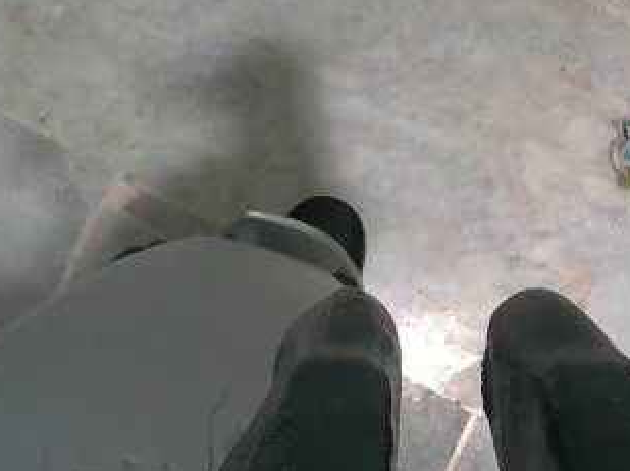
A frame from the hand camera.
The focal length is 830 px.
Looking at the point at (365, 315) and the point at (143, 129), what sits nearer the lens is the point at (365, 315).
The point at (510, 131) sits 625 millimetres from the camera.
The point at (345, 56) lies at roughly 632 millimetres from the camera.
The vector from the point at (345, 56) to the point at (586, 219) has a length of 222 millimetres.
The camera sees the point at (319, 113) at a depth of 632 millimetres.
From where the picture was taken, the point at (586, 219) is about 622 millimetres away.
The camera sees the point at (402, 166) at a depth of 629 millimetres.
